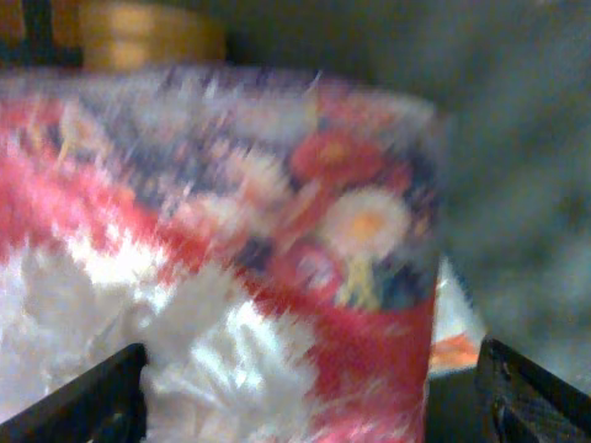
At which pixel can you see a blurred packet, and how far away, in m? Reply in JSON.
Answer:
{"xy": [169, 247], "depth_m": 0.092}

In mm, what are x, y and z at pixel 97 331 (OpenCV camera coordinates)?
(-46, 26, 95)

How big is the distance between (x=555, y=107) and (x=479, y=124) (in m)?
0.020

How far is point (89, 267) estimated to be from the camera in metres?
0.096

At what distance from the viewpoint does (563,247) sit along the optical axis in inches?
4.43

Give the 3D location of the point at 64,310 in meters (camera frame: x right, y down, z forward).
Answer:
(-0.054, 0.021, 0.097)

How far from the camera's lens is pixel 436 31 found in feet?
0.388

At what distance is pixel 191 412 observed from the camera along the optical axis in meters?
0.090

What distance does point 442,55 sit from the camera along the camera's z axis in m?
0.117

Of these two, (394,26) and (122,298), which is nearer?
(122,298)

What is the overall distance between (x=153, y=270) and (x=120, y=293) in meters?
0.010

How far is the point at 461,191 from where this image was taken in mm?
124

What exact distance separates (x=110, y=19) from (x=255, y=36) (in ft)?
0.156

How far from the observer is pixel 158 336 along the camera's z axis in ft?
0.300

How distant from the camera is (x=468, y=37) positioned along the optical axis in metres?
0.113

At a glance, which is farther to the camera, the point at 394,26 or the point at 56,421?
the point at 394,26

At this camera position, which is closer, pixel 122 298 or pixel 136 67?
pixel 122 298
